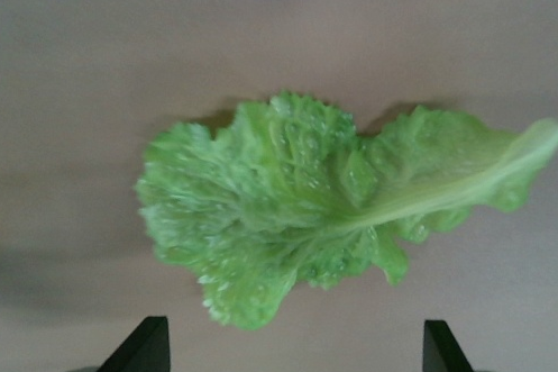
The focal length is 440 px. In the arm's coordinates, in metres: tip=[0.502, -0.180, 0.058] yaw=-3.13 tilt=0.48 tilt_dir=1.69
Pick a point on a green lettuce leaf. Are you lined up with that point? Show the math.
Green lettuce leaf: pixel (282, 201)
Going straight down, the gripper lands at: (298, 250)
Offset right in the image ≈ -0.006 m
Offset up in the image ≈ 0.027 m
Image right, in the arm's axes = (cos(yaw), sin(yaw)) = (cos(-3.13), sin(-3.13)) = (-1.000, -0.012)
Image up, in the arm's axes = (-sin(yaw), cos(yaw)) = (0.012, -1.000)
Move = offset right × image right + offset up × image up = -0.006 × (-1.000, -0.012) + 0.027 × (0.012, -1.000) = (0.006, -0.027) m
New position = tip + move = (0.502, -0.180) + (0.006, -0.027) = (0.508, -0.207) m
Distance to move = √(0.006² + (-0.027)²) = 0.028 m
Lined up (within 0.02 m)? 0.028 ≥ 0.02, so no
